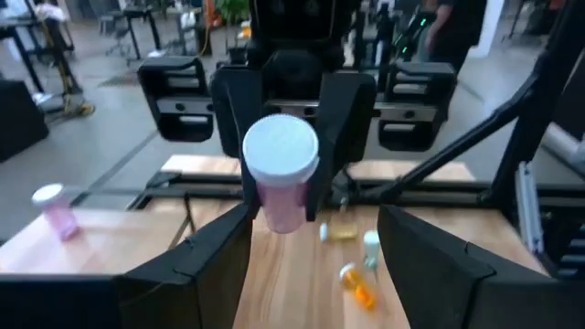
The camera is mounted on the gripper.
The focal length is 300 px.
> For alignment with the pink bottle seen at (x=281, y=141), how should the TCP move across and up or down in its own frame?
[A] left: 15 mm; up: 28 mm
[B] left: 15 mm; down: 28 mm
A
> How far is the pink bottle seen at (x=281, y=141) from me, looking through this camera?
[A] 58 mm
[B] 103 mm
B
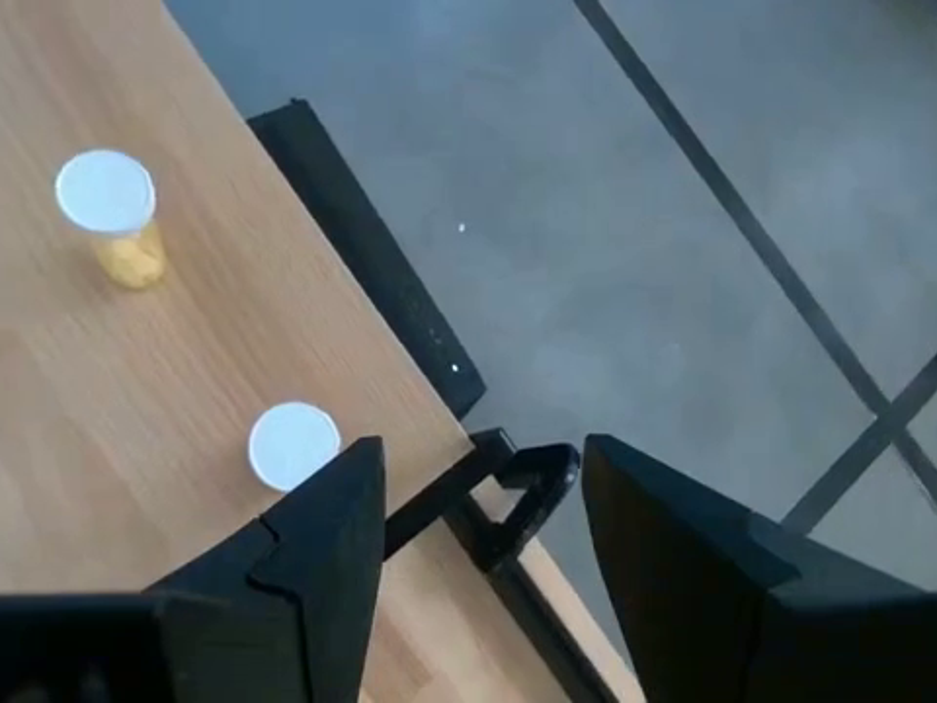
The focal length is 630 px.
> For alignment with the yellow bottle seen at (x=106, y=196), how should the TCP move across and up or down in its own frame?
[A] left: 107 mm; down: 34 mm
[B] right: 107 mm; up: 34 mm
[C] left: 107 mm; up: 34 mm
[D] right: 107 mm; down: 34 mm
C
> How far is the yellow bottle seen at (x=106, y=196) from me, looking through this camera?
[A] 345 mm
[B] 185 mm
B
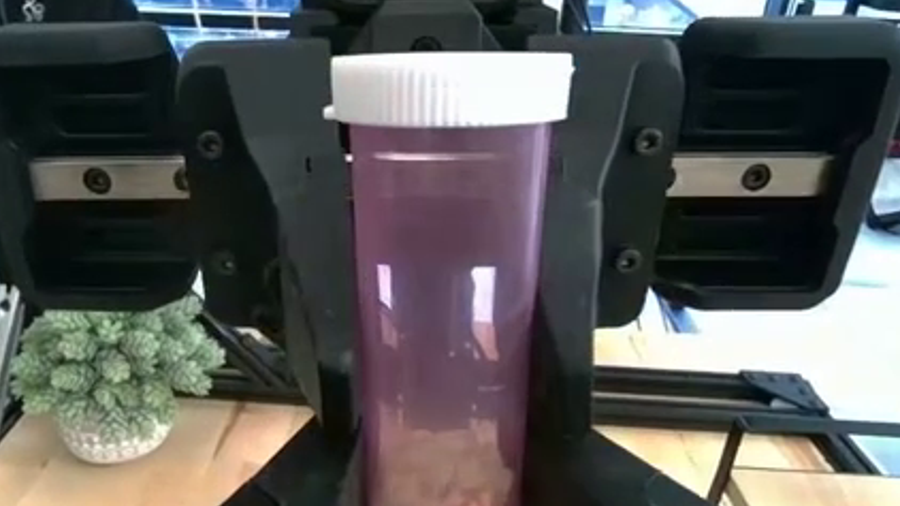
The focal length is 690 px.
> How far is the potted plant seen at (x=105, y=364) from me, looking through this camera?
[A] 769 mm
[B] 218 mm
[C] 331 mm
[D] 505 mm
D
